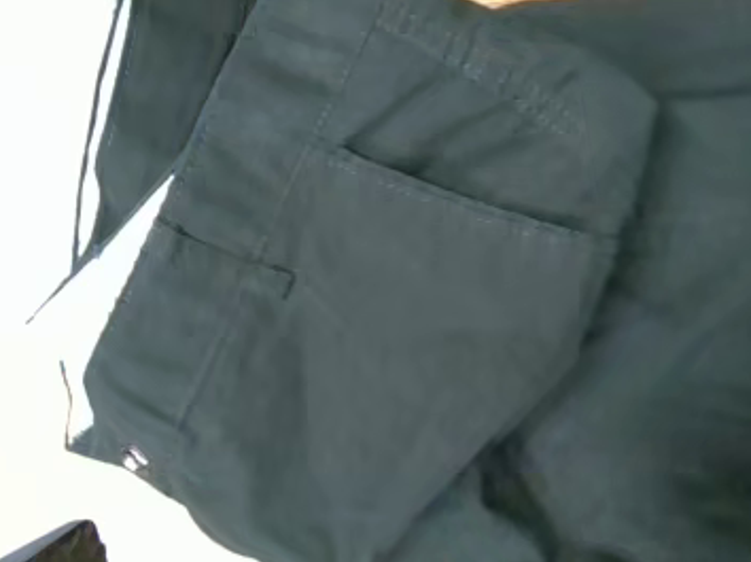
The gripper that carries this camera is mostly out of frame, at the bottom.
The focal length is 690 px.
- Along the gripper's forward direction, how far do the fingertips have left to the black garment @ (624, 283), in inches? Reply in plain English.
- 8.4 inches more.
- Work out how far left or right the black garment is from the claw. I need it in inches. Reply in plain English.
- For the black garment: 3.2 inches to the right.
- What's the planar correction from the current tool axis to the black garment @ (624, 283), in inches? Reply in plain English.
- Move 3.2 inches to the right and 2.0 inches down.
